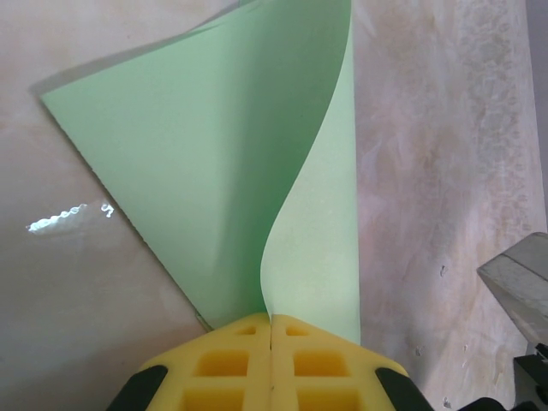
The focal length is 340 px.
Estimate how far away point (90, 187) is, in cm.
6.9
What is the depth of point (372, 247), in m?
0.147
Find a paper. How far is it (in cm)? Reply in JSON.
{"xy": [217, 134], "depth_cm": 8.8}
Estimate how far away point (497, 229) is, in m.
0.306
